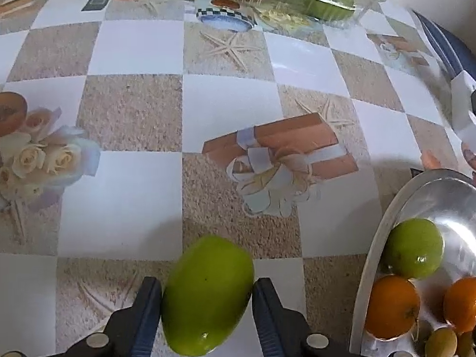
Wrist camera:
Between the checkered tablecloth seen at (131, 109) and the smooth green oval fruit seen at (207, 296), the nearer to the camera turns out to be the smooth green oval fruit.
